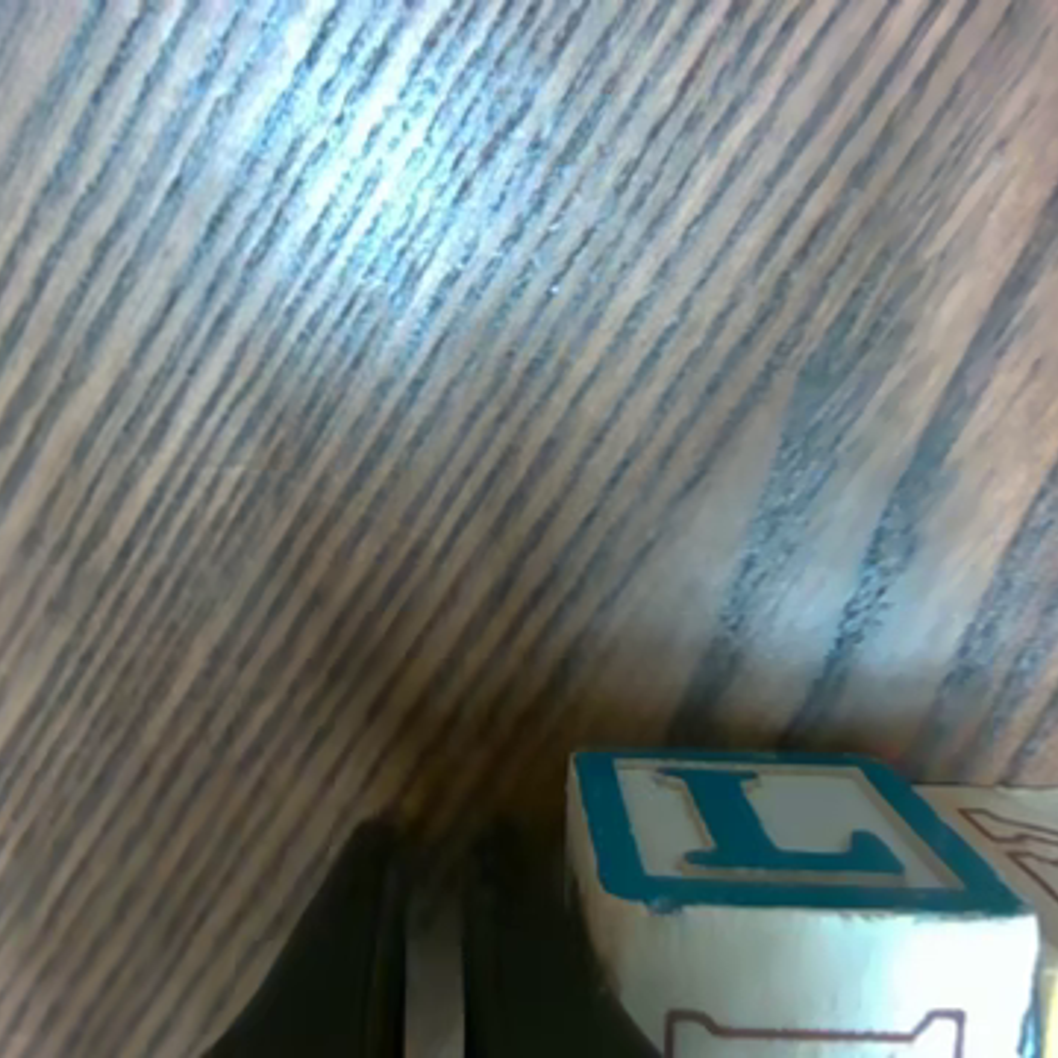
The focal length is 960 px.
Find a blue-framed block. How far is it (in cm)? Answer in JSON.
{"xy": [983, 894], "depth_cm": 6.8}
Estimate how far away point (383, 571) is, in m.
0.09
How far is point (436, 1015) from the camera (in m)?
0.10
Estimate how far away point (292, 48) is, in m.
0.09
